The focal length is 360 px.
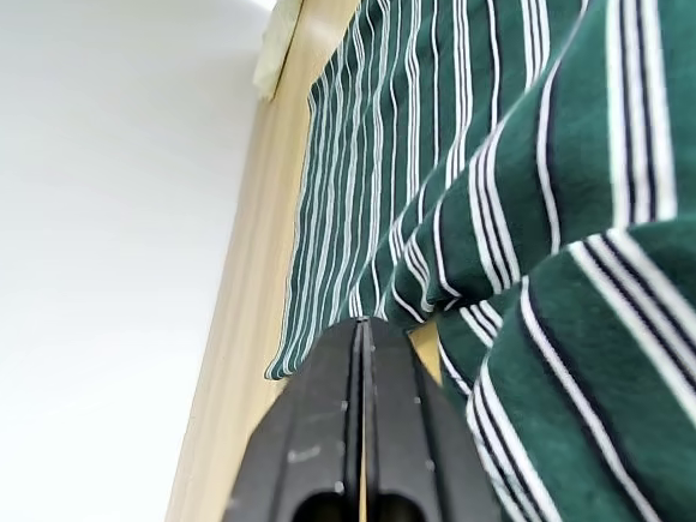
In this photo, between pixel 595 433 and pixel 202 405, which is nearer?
pixel 595 433

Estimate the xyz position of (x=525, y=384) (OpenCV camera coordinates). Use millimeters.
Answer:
(45, 32, 90)

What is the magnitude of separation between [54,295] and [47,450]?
8.65 inches

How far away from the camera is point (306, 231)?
1.111 feet

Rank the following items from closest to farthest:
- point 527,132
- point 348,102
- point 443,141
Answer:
1. point 527,132
2. point 443,141
3. point 348,102

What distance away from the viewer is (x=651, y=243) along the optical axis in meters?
0.08

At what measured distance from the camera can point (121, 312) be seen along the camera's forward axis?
591 millimetres

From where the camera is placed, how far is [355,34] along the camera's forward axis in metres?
0.34

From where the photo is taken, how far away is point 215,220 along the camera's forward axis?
708 mm

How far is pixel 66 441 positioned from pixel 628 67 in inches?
27.59

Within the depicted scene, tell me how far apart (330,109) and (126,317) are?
476 millimetres

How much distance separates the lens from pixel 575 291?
85 mm

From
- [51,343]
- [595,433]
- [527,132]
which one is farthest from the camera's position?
[51,343]

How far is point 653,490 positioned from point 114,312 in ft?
2.22

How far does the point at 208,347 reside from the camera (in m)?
0.63

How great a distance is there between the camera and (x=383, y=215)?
22.4 centimetres

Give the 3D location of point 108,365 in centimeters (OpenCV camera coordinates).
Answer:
(-37.1, 16.2, 56.4)

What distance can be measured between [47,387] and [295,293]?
1.479 ft

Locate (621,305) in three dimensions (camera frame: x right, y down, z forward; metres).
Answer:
(0.060, 0.010, 0.079)

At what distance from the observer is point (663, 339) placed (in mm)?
73

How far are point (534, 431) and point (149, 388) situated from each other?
64.2cm

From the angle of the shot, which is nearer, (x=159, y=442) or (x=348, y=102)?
(x=348, y=102)

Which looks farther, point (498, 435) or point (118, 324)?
point (118, 324)
